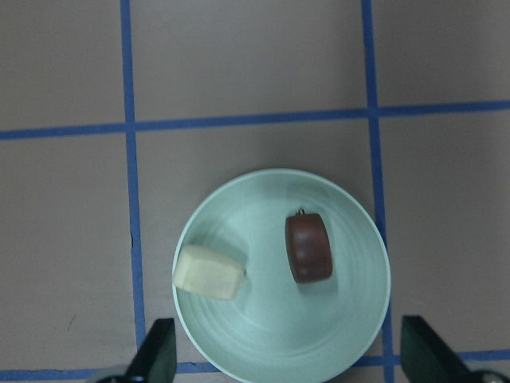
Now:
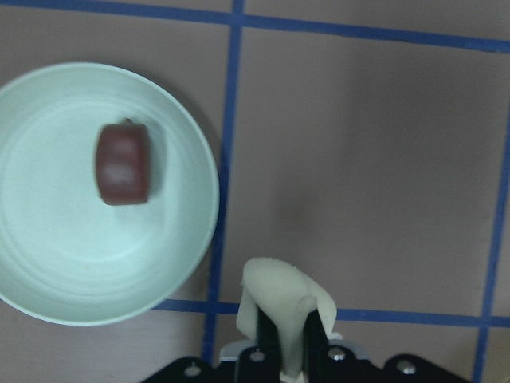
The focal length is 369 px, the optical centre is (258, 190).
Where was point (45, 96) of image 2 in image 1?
[233, 201]
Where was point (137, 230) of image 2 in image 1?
[316, 300]
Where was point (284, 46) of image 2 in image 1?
[416, 128]
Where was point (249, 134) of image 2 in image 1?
[398, 205]
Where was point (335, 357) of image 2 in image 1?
on the gripper
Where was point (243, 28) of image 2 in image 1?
[379, 118]
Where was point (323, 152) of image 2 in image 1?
[464, 211]
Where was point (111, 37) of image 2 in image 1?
[274, 144]
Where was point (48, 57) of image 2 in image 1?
[225, 167]
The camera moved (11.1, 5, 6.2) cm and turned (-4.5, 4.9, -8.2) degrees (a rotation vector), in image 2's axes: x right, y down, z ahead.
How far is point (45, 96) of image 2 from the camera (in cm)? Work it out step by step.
Same point in image 1: (233, 201)
Lens distortion: small
With the camera's turn undone = (233, 201) rotated by (4.5, -4.9, 8.2) degrees = (202, 166)
Shift in x = 202 - 45 = 157 px
Pixels from centre = 202 - 258 = -56 px
Depth = (focal length · move right - pixels from centre · move ahead) / shift = (369 · 11.1 - (-56) · 6.2) / 157 = (4095.9 - (-347.2)) / 157 = 4443.1 / 157 = 28.3 cm
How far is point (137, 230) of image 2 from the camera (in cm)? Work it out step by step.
Same point in image 1: (316, 300)
Lens distortion: small
With the camera's turn undone = (316, 300) rotated by (4.5, -4.9, 8.2) degrees = (270, 273)
Shift in x = 270 - 137 = 133 px
Pixels from centre = 270 - 258 = 12 px
Depth = (focal length · move right - pixels from centre · move ahead) / shift = (369 · 11.1 - 12 · 6.2) / 133 = (4095.9 - 74.4) / 133 = 4021.5 / 133 = 30.2 cm
